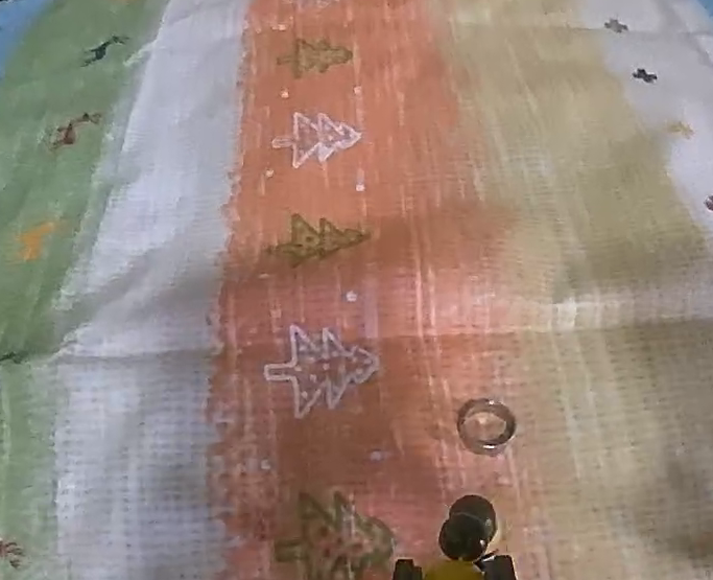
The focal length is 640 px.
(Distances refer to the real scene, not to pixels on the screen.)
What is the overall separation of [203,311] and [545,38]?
260mm

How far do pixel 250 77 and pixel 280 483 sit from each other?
0.758 ft

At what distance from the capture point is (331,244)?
10.81 inches

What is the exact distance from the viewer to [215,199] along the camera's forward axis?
294mm

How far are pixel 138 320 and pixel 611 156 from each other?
231mm

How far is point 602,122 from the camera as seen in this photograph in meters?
0.312

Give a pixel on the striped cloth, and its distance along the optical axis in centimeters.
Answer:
[545,207], 27.9 centimeters

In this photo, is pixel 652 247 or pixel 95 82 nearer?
pixel 652 247

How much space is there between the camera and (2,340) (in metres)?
0.255

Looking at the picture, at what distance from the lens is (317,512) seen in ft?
0.673

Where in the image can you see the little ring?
[488,426]

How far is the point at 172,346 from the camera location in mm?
243

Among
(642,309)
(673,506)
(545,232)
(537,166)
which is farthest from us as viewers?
(537,166)

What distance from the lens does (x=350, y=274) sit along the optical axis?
25.8 cm

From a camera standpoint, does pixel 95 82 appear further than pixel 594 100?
Yes

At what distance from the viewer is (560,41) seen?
359 mm

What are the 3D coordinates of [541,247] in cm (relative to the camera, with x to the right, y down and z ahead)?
(7.7, -2.0, 26.5)

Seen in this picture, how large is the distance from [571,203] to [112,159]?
0.752 ft

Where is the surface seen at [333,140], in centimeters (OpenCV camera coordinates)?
(-1.2, -7.4, 31.1)
